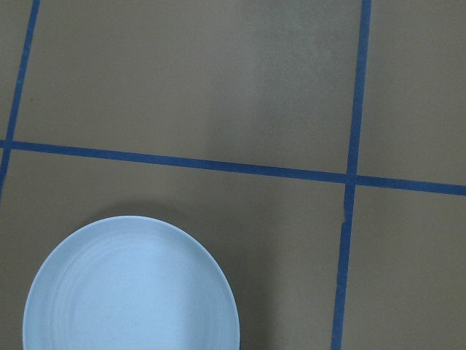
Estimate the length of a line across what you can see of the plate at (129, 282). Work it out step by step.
Real size ~ 20.9 cm
Opposite edges: (33, 282), (227, 282)
Size in the image = 227 - 33 = 194 px
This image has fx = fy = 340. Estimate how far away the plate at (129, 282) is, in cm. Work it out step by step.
Depth = focal length * real size / size in the image = 340 * 20.9 / 194 = 36.6 cm
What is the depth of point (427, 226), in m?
0.345
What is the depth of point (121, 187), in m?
0.386
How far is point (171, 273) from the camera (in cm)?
36.3
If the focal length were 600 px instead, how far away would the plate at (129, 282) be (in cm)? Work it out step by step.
Depth = focal length * real size / size in the image = 600 * 20.9 / 194 = 64.6 cm
